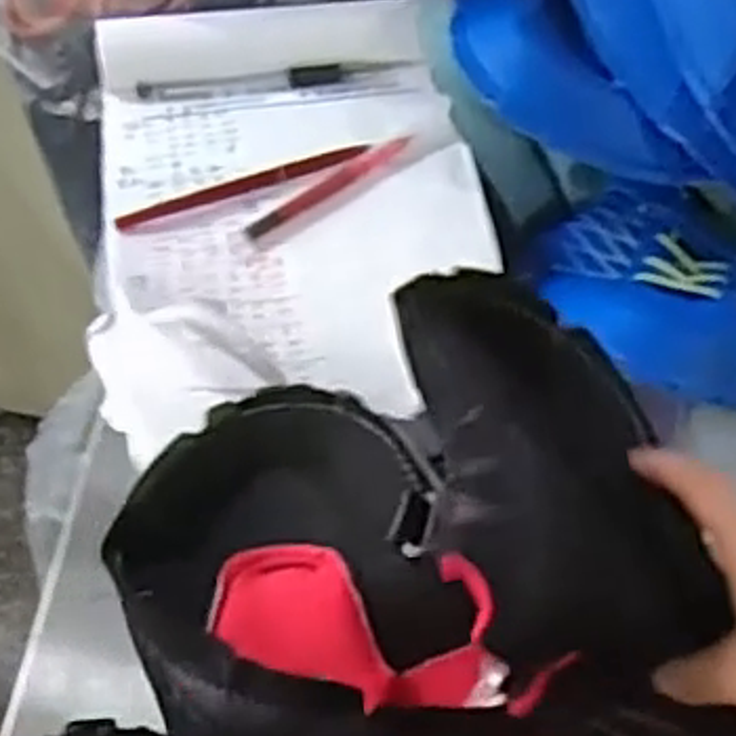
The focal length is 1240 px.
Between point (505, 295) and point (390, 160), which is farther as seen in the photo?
point (390, 160)

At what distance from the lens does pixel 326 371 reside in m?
0.593

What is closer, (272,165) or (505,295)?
(505,295)

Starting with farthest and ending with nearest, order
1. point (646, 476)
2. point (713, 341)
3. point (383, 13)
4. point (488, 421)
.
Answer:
point (383, 13) → point (713, 341) → point (646, 476) → point (488, 421)

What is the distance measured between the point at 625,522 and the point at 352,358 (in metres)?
0.159

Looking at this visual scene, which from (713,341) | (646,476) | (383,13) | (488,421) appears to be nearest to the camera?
(488,421)

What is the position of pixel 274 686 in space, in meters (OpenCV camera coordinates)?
(-0.033, 0.114, 0.437)

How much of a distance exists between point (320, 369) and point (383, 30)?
22.2 cm

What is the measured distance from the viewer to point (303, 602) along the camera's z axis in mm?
500

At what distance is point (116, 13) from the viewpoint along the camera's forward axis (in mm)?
703

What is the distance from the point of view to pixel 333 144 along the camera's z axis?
2.200ft

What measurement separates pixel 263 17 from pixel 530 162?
170mm

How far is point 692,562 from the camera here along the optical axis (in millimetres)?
497

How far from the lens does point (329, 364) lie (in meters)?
0.594

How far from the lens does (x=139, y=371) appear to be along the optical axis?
23.50 inches

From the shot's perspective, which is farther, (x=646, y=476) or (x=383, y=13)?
(x=383, y=13)

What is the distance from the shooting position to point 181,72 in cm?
69.3

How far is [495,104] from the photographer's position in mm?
641

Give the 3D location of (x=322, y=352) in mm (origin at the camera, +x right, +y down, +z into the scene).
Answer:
(-22, -8, 598)

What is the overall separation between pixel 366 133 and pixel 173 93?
0.370 feet

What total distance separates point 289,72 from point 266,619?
337 millimetres

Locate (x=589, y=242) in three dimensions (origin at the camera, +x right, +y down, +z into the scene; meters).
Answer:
(0.120, -0.068, 0.688)

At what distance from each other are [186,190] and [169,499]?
0.202 m
